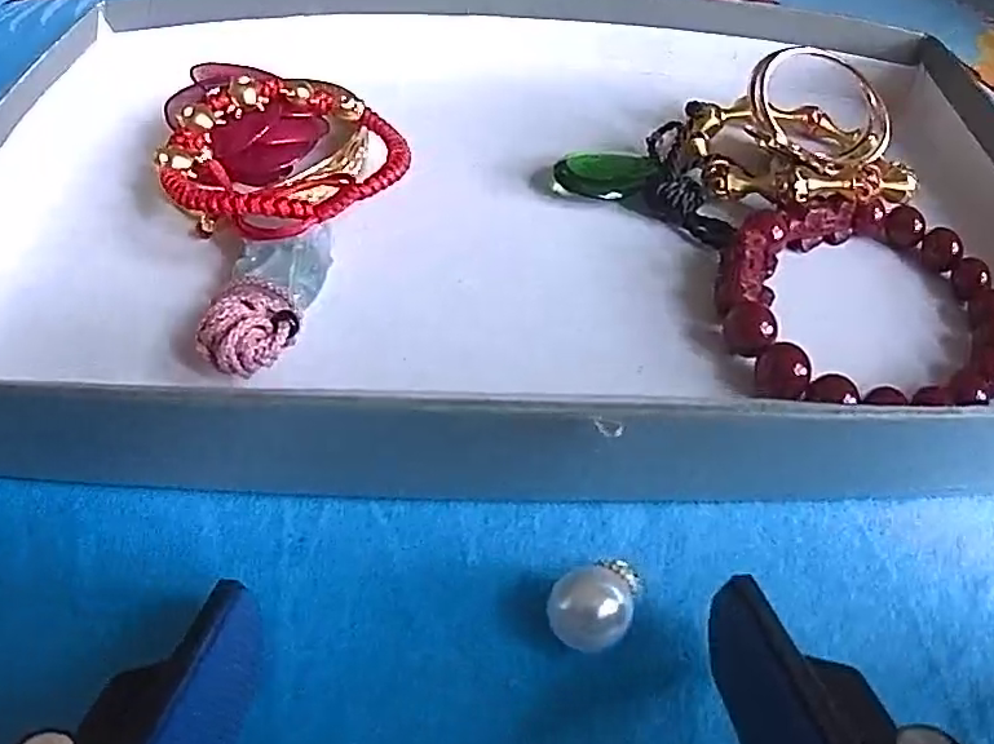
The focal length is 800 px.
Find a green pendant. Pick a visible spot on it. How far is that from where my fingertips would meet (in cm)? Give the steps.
Where the fingertips would meet: at (486, 602), depth ≈ 13.1 cm
Green pendant: at (608, 176), depth ≈ 19.6 cm
Forward = object depth - fingertip depth = 19.6 - 13.1 = 6.5 cm
Right of the fingertips ≈ 3.1 cm
Down from the fingertips ≈ -9.0 cm
Distance = √(forward² + right² + down²) = √(6.5² + 3.1² + (-9.0)²) = 11.5 cm
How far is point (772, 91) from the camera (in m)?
0.25
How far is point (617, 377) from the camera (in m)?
0.16
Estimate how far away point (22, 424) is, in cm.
12.5
